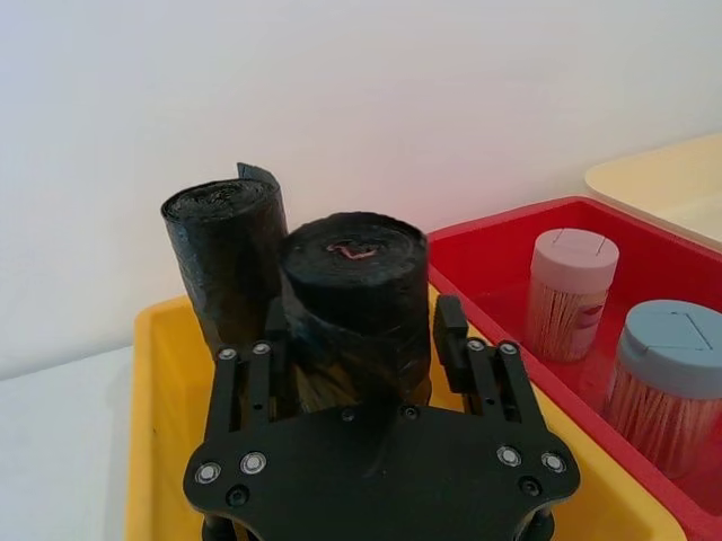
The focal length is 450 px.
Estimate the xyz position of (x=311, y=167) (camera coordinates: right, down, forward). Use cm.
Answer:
(-4.0, -8.8, 37.2)

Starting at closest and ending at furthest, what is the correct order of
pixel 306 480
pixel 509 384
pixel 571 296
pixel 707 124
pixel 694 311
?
pixel 306 480
pixel 509 384
pixel 694 311
pixel 571 296
pixel 707 124

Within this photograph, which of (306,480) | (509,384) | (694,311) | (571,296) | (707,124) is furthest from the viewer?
(707,124)

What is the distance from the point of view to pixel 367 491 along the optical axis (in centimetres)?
9.9

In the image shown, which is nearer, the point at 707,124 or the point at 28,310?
the point at 28,310

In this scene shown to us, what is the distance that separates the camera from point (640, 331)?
0.227 metres

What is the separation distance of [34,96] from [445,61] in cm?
30.1

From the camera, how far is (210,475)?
0.339 ft

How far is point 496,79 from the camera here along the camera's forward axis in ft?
1.304

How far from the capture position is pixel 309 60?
326mm

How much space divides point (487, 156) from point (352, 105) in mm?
150

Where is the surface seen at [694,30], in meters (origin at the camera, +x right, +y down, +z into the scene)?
(0.358, -0.259, 0.472)

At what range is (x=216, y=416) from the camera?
128 millimetres

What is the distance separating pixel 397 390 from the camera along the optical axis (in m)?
0.142

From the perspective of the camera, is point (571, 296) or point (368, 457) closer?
point (368, 457)

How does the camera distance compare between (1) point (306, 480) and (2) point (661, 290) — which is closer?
(1) point (306, 480)

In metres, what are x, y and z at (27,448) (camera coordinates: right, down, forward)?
(-0.227, 0.120, 0.300)

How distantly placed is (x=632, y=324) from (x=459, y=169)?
231 mm

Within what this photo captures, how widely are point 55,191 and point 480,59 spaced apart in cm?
35.3

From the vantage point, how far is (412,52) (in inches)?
13.93

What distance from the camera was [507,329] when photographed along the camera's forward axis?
1.219 feet

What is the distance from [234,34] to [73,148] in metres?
0.137

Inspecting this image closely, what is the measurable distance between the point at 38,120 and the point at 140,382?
189 mm
